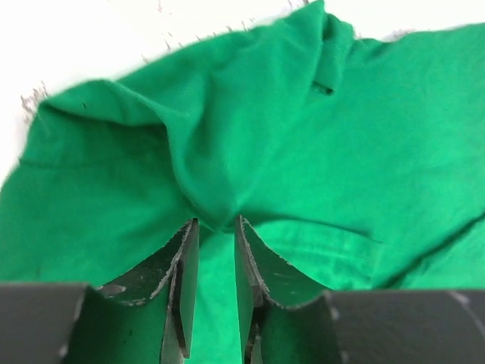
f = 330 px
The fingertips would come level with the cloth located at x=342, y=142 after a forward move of 89 mm.
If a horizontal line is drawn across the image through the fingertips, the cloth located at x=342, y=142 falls above it.
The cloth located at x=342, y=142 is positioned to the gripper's right.
